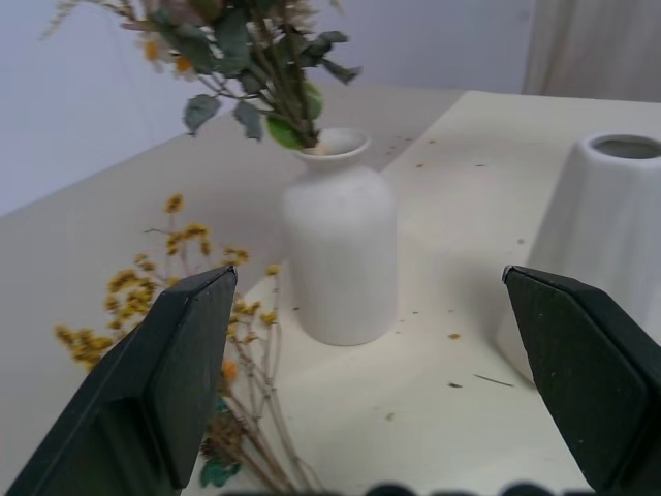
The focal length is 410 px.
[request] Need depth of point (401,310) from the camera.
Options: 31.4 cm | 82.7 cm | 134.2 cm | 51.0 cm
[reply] 31.4 cm
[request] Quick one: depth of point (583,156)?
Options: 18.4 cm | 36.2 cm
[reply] 18.4 cm
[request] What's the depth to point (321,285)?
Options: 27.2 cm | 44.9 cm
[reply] 27.2 cm
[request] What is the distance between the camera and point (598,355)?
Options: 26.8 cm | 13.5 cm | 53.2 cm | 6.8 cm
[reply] 6.8 cm
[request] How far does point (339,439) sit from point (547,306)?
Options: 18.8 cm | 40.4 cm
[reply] 18.8 cm
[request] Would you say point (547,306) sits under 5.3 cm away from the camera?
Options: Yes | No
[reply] No
